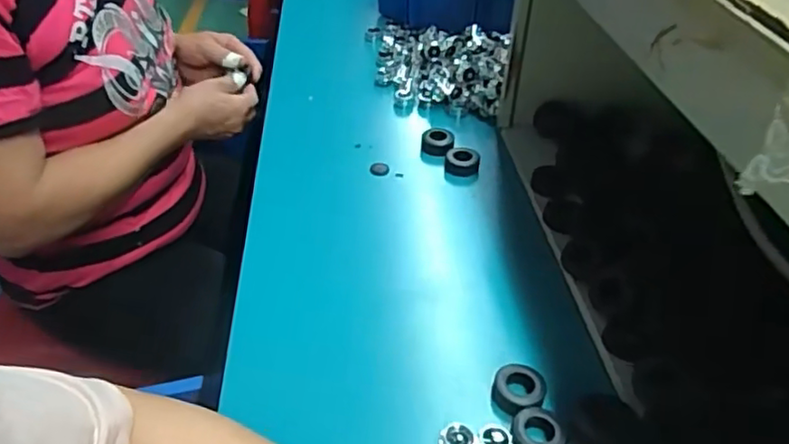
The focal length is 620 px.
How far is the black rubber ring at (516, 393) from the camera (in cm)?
45.6
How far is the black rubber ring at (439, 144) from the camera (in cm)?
69.7
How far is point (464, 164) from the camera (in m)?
0.663
